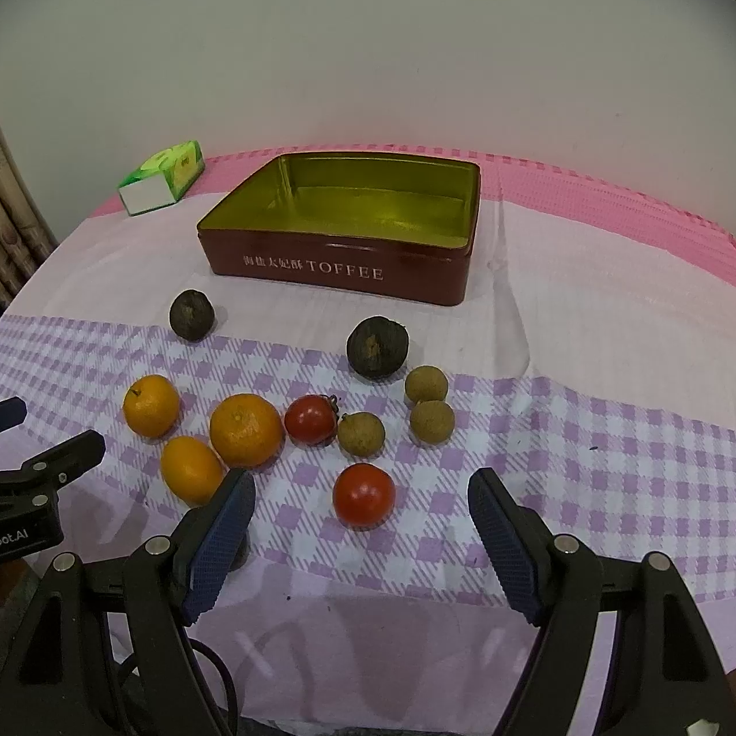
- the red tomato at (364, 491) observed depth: 16 centimeters
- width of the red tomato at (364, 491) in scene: 3 centimeters
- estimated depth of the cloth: 22 centimeters
